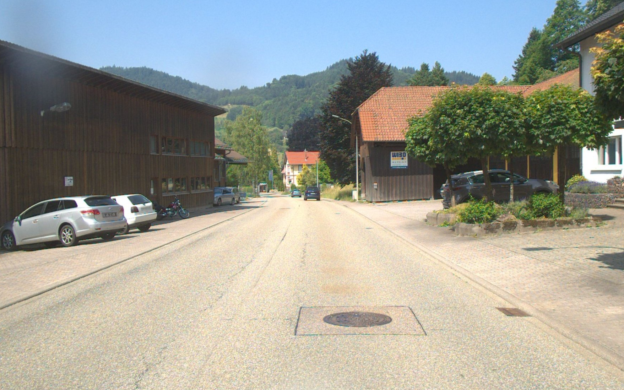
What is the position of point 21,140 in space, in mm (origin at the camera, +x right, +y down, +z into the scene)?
(-11432, -2049, 22877)

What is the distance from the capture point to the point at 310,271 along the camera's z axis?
34.4 ft

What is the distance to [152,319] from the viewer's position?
6.91m

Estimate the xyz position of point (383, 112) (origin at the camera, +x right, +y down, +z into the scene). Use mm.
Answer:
(5665, -6240, 45188)

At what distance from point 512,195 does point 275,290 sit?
13.9 meters

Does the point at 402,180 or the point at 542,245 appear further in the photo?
the point at 402,180

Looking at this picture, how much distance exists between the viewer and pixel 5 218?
22.0m

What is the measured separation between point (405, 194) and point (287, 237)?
27.9 meters

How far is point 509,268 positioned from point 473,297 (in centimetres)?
253

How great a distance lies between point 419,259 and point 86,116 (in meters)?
20.4

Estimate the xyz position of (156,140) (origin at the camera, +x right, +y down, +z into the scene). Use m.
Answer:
(-9.30, -3.12, 34.62)

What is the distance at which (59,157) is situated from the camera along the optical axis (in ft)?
83.1

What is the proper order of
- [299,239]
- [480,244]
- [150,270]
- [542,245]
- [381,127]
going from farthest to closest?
[381,127] → [299,239] → [480,244] → [542,245] → [150,270]

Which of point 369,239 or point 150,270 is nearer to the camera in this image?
point 150,270

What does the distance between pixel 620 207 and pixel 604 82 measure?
502 inches

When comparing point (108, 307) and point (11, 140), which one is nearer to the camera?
point (108, 307)

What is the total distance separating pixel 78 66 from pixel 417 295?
70.4ft

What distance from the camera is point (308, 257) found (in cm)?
1251

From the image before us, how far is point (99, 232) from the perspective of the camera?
1813 centimetres

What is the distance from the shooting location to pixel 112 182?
1162 inches

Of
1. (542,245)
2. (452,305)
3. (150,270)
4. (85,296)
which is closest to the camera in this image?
(452,305)

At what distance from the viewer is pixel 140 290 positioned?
914 cm

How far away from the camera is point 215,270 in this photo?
10899mm
